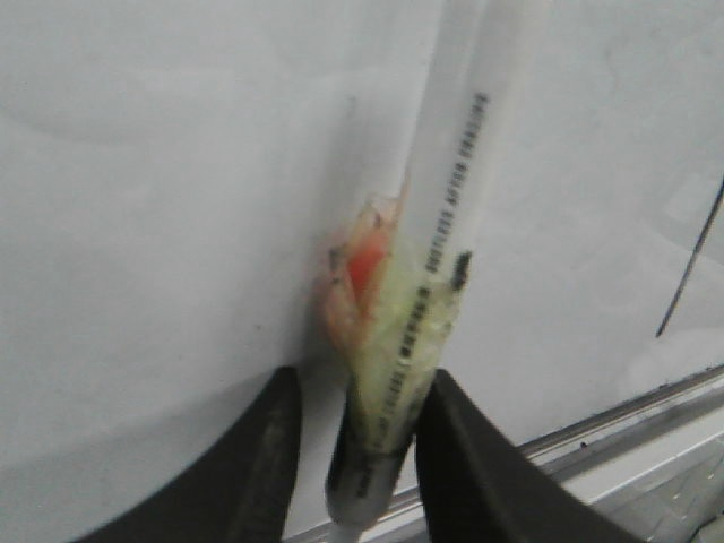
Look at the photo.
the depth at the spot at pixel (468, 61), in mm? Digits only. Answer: 80
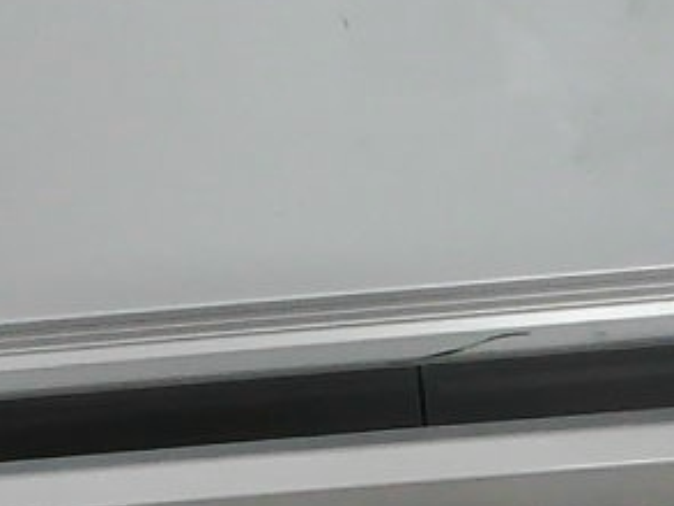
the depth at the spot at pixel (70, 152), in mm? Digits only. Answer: 224
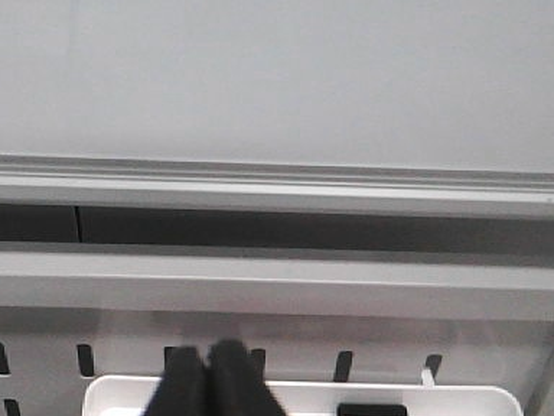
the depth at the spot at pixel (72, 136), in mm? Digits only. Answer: 294
